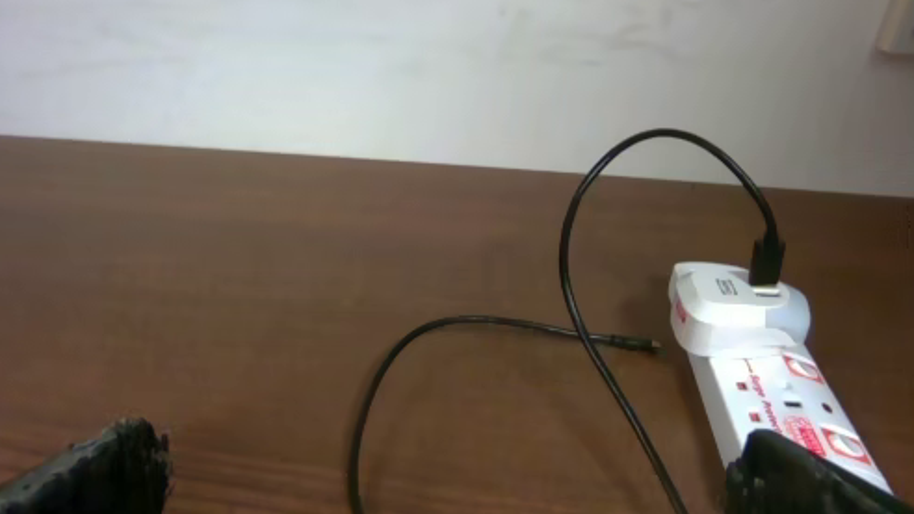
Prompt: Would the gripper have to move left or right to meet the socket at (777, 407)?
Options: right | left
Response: right

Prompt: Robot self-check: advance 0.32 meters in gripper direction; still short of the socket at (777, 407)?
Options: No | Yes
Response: No

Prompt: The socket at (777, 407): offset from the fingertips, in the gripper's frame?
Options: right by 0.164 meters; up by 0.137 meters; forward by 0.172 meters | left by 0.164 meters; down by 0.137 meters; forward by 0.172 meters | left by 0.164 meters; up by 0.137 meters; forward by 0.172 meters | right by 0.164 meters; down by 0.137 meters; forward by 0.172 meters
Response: right by 0.164 meters; down by 0.137 meters; forward by 0.172 meters

